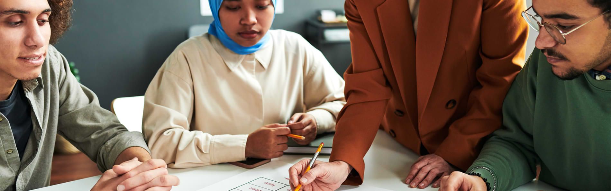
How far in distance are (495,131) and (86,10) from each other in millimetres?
3807

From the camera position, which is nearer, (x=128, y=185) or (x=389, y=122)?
(x=128, y=185)

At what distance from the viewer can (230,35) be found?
5.35 ft

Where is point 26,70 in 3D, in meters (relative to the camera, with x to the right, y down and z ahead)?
(-0.65, -0.06, 1.18)

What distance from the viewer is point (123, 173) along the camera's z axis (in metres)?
1.17

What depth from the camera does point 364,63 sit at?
1379mm

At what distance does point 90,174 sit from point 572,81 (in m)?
3.09

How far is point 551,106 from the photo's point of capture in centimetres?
113

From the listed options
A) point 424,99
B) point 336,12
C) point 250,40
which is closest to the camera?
point 424,99

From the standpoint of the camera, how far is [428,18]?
4.19ft

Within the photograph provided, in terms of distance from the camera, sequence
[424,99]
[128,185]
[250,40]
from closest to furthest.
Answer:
1. [128,185]
2. [424,99]
3. [250,40]

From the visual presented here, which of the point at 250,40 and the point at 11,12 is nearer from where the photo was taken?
the point at 11,12

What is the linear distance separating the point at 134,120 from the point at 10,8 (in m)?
1.08

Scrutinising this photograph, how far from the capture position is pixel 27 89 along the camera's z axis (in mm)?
1305

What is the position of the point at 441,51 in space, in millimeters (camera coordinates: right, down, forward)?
(347, -111, 1287)

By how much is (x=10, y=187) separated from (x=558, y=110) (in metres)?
1.37

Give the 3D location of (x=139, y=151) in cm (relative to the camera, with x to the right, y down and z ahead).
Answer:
(-45, 15, 137)

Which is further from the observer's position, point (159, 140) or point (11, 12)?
point (159, 140)

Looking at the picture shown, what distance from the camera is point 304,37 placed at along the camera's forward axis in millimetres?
4984

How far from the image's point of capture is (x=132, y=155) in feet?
4.42

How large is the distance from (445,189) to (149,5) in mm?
3855

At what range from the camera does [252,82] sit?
168 cm

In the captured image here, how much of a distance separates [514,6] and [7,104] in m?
1.29
